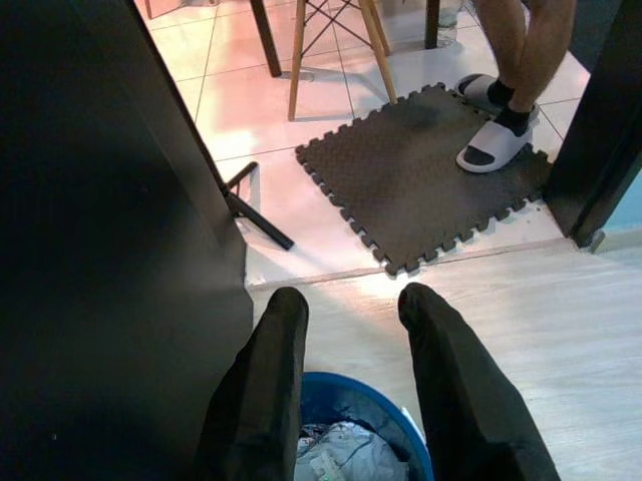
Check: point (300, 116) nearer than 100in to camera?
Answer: Yes
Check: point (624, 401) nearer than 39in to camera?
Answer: Yes
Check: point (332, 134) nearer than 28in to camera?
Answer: No
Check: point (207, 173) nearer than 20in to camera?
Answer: No
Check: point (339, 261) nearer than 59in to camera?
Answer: Yes
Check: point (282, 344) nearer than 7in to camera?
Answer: Yes
